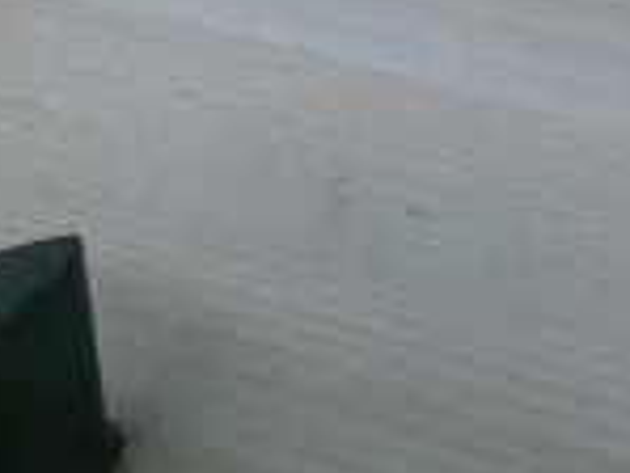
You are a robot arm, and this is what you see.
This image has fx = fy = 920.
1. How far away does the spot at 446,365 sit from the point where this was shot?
100 mm
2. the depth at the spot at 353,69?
118 mm
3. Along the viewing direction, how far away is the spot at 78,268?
83 mm
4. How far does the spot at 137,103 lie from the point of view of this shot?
120 mm
